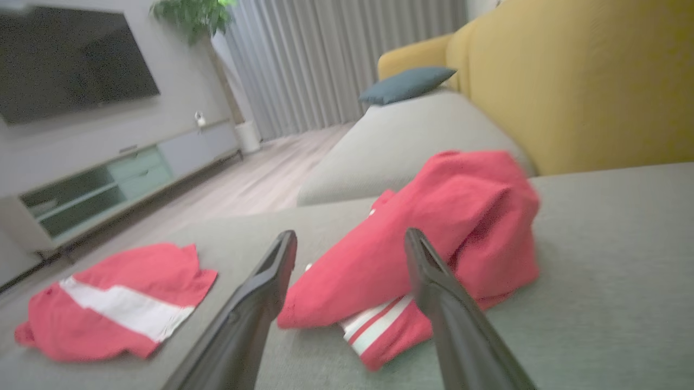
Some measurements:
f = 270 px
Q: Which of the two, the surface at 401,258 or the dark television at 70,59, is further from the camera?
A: The dark television at 70,59.
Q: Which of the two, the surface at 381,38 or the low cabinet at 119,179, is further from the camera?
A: The surface at 381,38.
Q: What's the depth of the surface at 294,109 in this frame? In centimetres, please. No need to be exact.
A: Around 383 cm.
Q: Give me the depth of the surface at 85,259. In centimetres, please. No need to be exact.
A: Around 161 cm.
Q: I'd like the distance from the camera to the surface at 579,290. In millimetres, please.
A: Around 189 mm.
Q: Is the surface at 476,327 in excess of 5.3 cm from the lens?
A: Yep.
